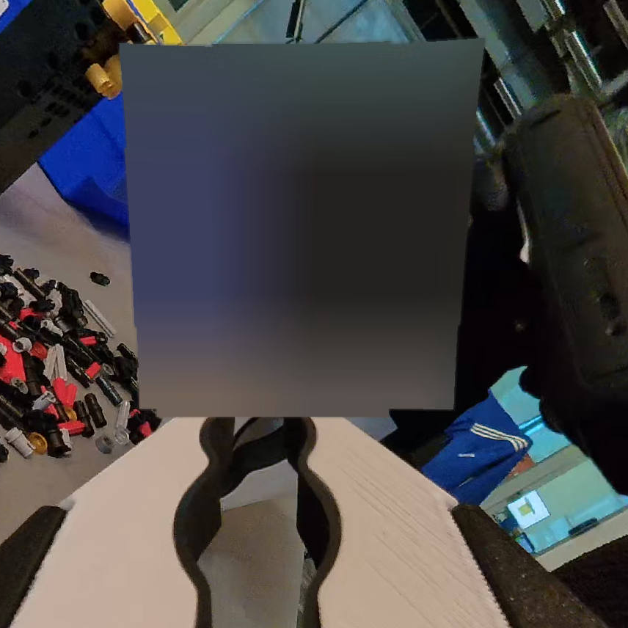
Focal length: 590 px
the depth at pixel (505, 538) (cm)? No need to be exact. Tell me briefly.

The depth of pixel (505, 538) is 9 centimeters.

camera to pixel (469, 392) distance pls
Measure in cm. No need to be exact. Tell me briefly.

Pixel (469, 392) is at a depth of 21 centimeters.

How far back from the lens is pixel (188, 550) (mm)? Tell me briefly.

From the viewpoint of this photo, pixel (188, 550) is 84 millimeters away.

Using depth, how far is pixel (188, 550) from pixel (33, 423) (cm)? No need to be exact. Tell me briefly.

Measured in 3D, the distance from pixel (188, 550) to pixel (33, 423) is 14 centimeters.

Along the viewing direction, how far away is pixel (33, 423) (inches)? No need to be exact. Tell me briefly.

Measured from the camera, pixel (33, 423) is 8 inches away.

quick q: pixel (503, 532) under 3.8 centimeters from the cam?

no

